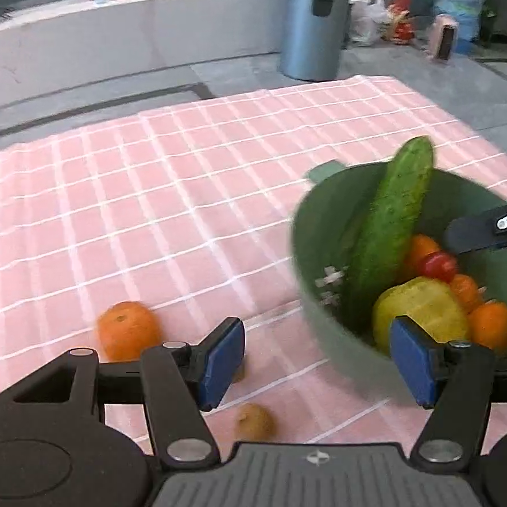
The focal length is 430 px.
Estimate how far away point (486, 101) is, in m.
1.79
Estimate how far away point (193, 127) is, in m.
0.49
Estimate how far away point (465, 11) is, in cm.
206.9
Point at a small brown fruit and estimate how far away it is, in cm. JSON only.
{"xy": [256, 421], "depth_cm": 22.5}
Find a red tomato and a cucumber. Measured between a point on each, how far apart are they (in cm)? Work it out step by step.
Red tomato: at (437, 264), depth ≈ 29.2 cm
Cucumber: at (393, 230), depth ≈ 29.4 cm
Gap in the image plane ≈ 4.0 cm
Depth gap = 29.4 − 29.2 = 0.2 cm
Straight-line distance = √(gap in the image plane² + depth gap²) = √(4.0² + 0.2²) = 4.0 cm
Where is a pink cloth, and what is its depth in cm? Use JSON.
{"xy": [85, 207], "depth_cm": 36.4}
